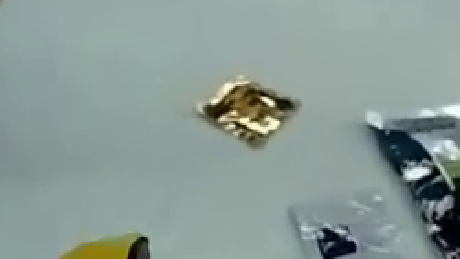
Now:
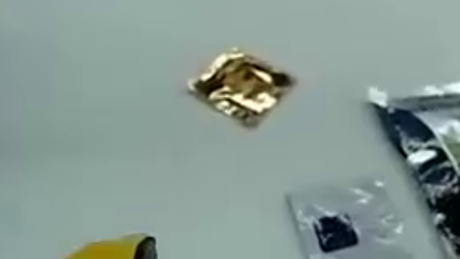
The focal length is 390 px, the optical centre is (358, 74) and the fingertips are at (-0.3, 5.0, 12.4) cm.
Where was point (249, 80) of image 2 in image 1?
[255, 105]
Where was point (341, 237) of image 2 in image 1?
[341, 246]
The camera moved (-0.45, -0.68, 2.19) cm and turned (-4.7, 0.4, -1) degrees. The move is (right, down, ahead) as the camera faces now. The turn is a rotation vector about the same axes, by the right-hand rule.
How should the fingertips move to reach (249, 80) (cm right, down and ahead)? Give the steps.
Match in image 1: (255, 105)
Lens distortion: too large to triangulate
Depth: about 29.3 cm
Right of the camera: about -8.4 cm
Down from the camera: about 0.4 cm
Offset = (right, down, depth) - fingertips = (-8.4, 0.4, 29.3) - (-0.3, 5.0, 12.4) = (-8.1, -4.6, 16.9) cm
Would closing now pinch that exact spot? no
